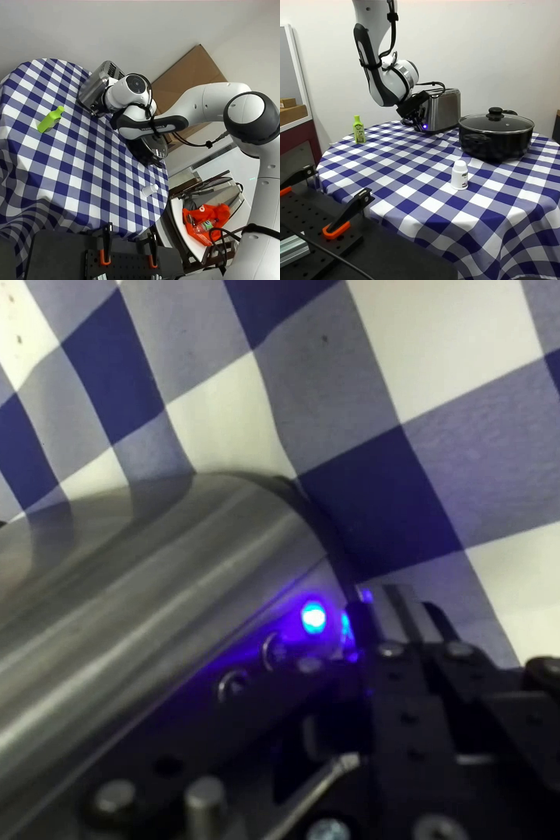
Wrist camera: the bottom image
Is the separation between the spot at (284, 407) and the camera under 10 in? yes
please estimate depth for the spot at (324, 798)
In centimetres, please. I'd estimate 8.6 cm.
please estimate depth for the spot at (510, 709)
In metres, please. 0.099 m.
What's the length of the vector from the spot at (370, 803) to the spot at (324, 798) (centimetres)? Approximately 0.7 cm.
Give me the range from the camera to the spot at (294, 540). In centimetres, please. Maybe 17.7 cm.
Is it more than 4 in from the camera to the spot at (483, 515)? yes
